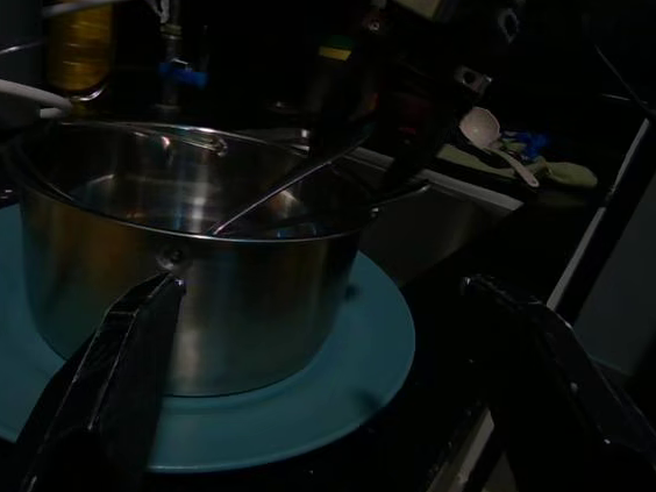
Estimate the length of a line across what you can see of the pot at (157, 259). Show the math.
Physical size ≈ 12.2 cm
Endpoints: (25, 252), (349, 270)
Size in pixels = sqrt((349 - 25)^2 + (270 - 252)^2) = 324 px
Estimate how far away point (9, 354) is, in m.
0.169
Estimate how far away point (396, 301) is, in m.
0.248
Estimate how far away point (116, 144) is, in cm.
23.7
